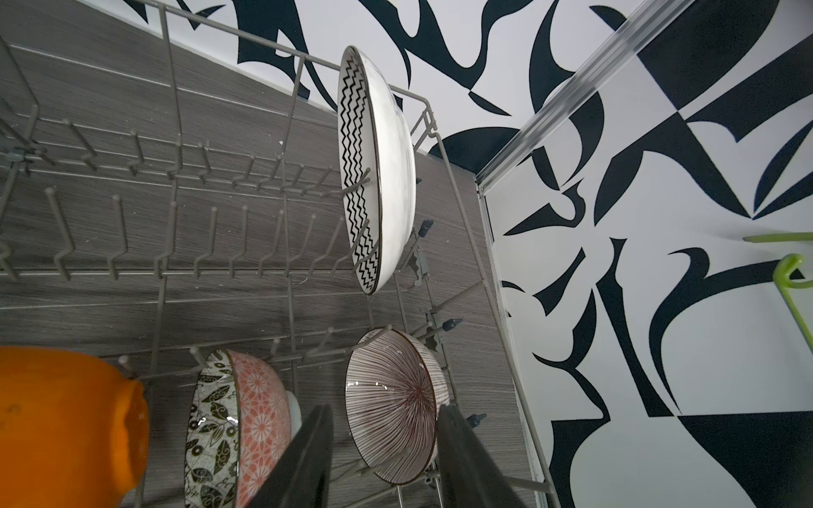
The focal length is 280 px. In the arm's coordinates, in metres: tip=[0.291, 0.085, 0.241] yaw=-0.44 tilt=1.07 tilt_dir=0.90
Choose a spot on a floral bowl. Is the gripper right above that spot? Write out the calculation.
Floral bowl: at (219, 435)
Going straight down, the gripper lands at: (298, 436)
Offset right in the image ≈ -0.067 m
Offset up in the image ≈ -0.002 m
Image right, in the arm's axes = (cos(yaw), sin(yaw)) = (cos(-0.44), sin(-0.44)) = (0.905, -0.426)
Image up, in the arm's axes = (-sin(yaw), cos(yaw)) = (0.426, 0.905)
Move = offset right · image right + offset up · image up = -0.067 · (0.905, -0.426) + (-0.002) · (0.426, 0.905) = (-0.061, 0.027) m
New position = tip + move = (0.291, 0.085) + (-0.061, 0.027) = (0.230, 0.112) m
Length of the move = √((-0.061)² + 0.027²) = 0.067 m
Lined up (within 0.02 m)? 0.067 ≥ 0.02, so no
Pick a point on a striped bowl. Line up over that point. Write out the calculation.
Striped bowl: at (392, 405)
Going straight down, the gripper lands at: (298, 436)
Offset right in the image ≈ 0.071 m
Offset up in the image ≈ 0.022 m
Image right, in the arm's axes = (cos(yaw), sin(yaw)) = (cos(-0.44), sin(-0.44)) = (0.905, -0.426)
Image up, in the arm's axes = (-sin(yaw), cos(yaw)) = (0.426, 0.905)
Move = offset right · image right + offset up · image up = 0.071 · (0.905, -0.426) + 0.022 · (0.426, 0.905) = (0.074, -0.010) m
New position = tip + move = (0.291, 0.085) + (0.074, -0.010) = (0.365, 0.075) m
Length of the move = √(0.074² + (-0.010)²) = 0.075 m
Lined up to begin with (within 0.02 m)? 0.075 ≥ 0.02, so no
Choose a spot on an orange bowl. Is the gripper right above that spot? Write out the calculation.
Orange bowl: at (66, 421)
Going straight down, the gripper lands at: (298, 436)
Offset right in the image ≈ -0.125 m
Offset up in the image ≈ 0.000 m
Image right, in the arm's axes = (cos(yaw), sin(yaw)) = (cos(-0.44), sin(-0.44)) = (0.905, -0.426)
Image up, in the arm's axes = (-sin(yaw), cos(yaw)) = (0.426, 0.905)
Move = offset right · image right + offset up · image up = -0.125 · (0.905, -0.426) + 0.000 · (0.426, 0.905) = (-0.113, 0.053) m
New position = tip + move = (0.291, 0.085) + (-0.113, 0.053) = (0.178, 0.138) m
Length of the move = √((-0.113)² + 0.053²) = 0.125 m
Lined up (within 0.02 m)? 0.125 ≥ 0.02, so no
